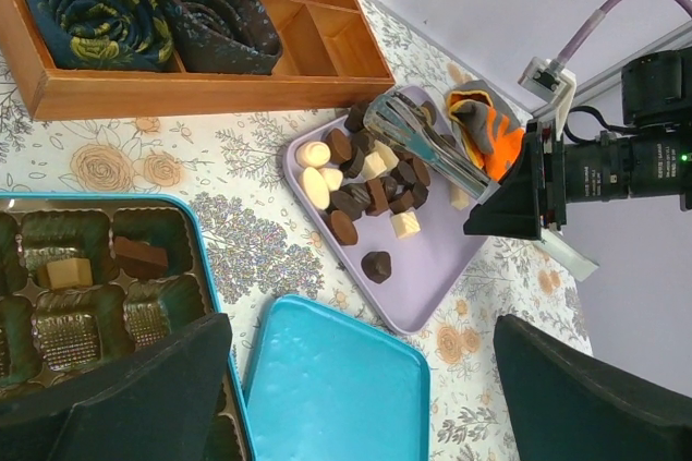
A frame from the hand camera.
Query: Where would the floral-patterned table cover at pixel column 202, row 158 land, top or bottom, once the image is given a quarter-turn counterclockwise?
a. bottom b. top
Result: a
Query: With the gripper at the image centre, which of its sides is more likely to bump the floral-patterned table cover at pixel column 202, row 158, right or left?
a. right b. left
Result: b
